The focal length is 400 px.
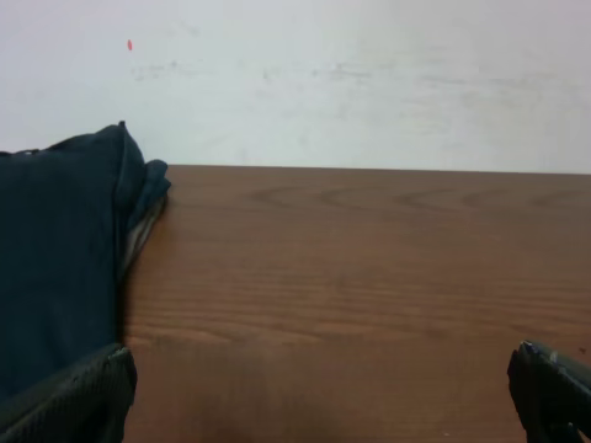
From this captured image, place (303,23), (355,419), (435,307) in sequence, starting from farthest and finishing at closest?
(303,23) → (435,307) → (355,419)

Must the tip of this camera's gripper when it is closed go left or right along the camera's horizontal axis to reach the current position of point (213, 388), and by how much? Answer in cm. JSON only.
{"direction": "left", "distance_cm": 6.4}

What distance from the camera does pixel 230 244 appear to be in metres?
0.440

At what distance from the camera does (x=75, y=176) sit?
408 mm

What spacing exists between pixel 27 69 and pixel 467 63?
0.602m

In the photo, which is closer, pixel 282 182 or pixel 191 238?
pixel 191 238

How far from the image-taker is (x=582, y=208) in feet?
1.728

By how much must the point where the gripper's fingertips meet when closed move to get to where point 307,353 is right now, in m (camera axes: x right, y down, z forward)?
(0.003, 0.070, 0.218)

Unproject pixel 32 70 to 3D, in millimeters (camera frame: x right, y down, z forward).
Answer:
(-352, -203, 559)

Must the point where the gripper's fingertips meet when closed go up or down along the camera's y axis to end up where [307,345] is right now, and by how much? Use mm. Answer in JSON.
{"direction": "down", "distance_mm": 65}

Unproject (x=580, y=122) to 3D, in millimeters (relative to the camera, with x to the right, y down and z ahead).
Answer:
(447, -156, 592)

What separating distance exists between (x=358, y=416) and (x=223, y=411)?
3.60 inches

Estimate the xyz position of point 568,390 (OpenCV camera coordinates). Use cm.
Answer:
(5.1, 3.2, 7.1)

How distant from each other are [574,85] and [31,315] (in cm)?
71.7

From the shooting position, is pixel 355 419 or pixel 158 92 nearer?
pixel 355 419

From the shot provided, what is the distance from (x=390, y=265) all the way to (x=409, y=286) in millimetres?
34

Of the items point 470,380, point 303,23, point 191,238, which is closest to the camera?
point 470,380

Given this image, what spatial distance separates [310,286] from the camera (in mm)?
383

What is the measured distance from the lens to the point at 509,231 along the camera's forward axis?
1.551 ft

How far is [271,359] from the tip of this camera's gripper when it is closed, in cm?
22.7

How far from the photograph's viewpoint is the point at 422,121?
1.941ft

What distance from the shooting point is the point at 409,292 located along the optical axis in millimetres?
375

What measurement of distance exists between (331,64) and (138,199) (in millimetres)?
312

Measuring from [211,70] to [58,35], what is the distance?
0.196 m

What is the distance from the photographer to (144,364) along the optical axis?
304 millimetres

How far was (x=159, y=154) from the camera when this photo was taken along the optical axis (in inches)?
24.32

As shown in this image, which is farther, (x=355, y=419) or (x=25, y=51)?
(x=25, y=51)
